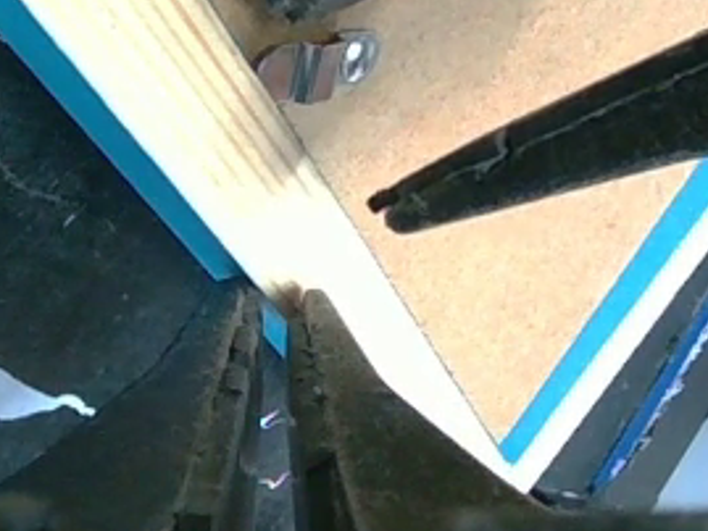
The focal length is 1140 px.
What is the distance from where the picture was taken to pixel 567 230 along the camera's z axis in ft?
0.714

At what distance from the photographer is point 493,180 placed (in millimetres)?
110

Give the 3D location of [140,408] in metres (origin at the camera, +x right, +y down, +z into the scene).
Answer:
(-0.019, 0.012, 0.100)

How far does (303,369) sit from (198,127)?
0.100ft

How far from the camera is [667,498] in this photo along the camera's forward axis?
40.9 centimetres

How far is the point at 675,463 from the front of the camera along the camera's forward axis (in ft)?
1.301

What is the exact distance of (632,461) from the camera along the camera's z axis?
0.359m

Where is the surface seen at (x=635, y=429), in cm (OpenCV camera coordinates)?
(8.2, 4.8, 34.6)

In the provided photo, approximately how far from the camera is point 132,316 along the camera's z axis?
0.158 meters

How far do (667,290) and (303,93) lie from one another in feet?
0.471

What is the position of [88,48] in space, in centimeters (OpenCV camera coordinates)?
(-2.6, -2.1, 11.0)

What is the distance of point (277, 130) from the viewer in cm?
13.6

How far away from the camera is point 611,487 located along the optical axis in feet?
1.177

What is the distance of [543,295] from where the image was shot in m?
0.221
